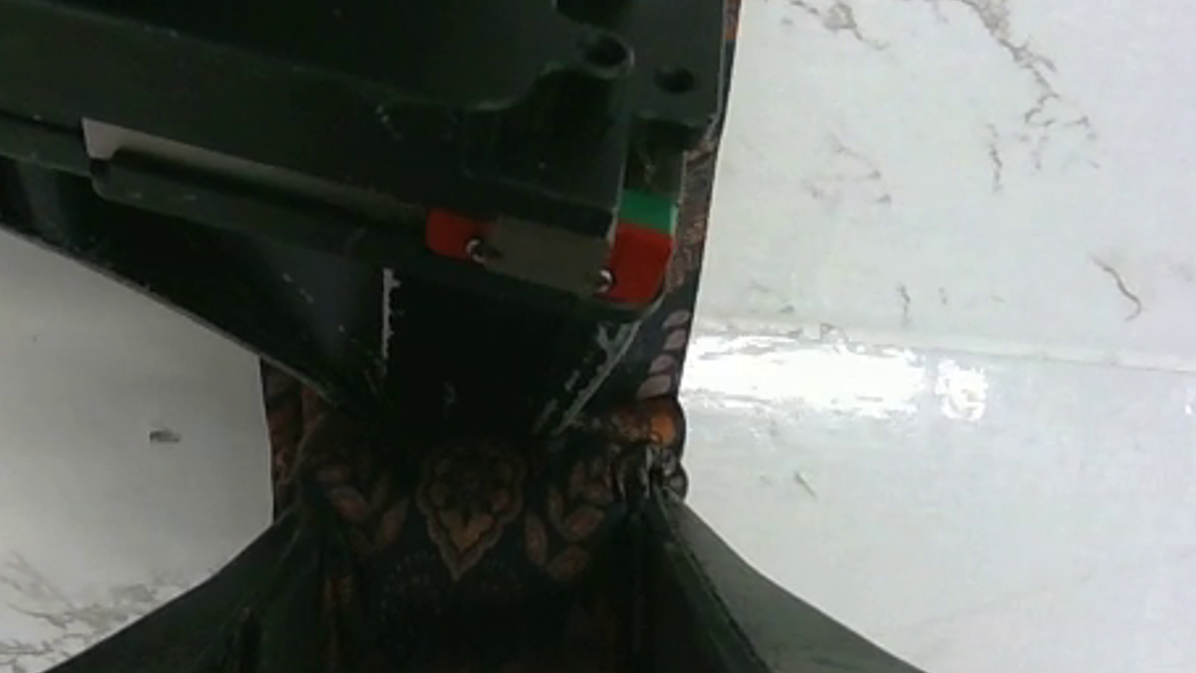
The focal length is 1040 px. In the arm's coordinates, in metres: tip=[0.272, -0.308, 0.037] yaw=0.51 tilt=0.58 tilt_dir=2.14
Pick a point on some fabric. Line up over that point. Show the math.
Fabric: pixel (487, 600)
Going straight down, the gripper lands at: (487, 509)
Error right in the picture ≈ 0.001 m
Error up in the picture ≈ 0.000 m
Picture right, in the arm's axes = (cos(yaw), sin(yaw)) = (cos(0.51), sin(0.51)) = (0.873, 0.488)
Picture up, in the arm's axes = (-sin(yaw), cos(yaw)) = (-0.488, 0.873)
Move = error right × picture right + error up × picture up = 0.001 × (0.873, 0.488) + 0.000 × (-0.488, 0.873) = (0.001, 0.000) m
Target = tip + move = (0.272, -0.308) + (0.001, 0.000) = (0.273, -0.308) m
Length of the move = √(0.001² + 0.000²) = 0.001 m
Lined up already (within 0.02 m)? 0.001 < 0.02, so yes
